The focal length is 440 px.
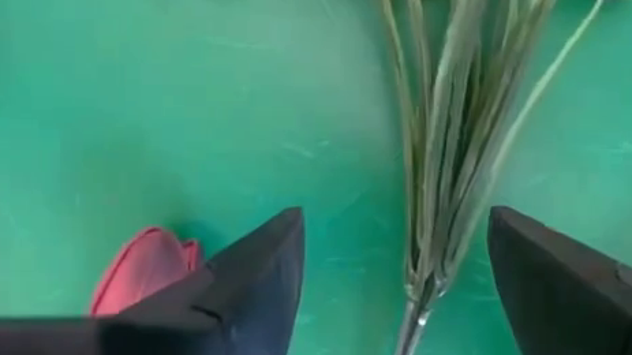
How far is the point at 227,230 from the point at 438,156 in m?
0.083

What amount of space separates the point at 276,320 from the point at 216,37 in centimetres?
12.4

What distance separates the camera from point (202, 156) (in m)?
0.171

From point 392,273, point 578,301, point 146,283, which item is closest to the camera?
point 578,301

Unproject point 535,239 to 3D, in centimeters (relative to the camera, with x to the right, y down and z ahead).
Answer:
(4.3, 1.2, 8.3)

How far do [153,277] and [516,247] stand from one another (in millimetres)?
108

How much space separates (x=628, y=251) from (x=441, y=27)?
0.109 m

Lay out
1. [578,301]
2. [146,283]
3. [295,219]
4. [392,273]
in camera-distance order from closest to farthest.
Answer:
[578,301], [295,219], [146,283], [392,273]

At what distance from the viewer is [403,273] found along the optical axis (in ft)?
0.542

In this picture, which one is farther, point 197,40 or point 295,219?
point 197,40

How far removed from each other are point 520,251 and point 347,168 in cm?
8.5

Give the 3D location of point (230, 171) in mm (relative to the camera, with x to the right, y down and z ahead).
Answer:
(-32, -3, 171)

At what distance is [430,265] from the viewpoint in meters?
0.156

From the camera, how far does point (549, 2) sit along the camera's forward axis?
0.151m

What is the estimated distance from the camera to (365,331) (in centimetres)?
16.7

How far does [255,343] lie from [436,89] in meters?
0.112

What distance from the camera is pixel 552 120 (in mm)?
158

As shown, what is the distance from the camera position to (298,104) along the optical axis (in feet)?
0.549

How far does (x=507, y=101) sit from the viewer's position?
152mm

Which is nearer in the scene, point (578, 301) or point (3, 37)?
point (578, 301)

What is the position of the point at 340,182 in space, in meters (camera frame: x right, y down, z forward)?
(0.010, 0.002, 0.167)

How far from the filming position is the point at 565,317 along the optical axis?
7.4cm

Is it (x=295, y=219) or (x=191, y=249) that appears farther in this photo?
(x=191, y=249)
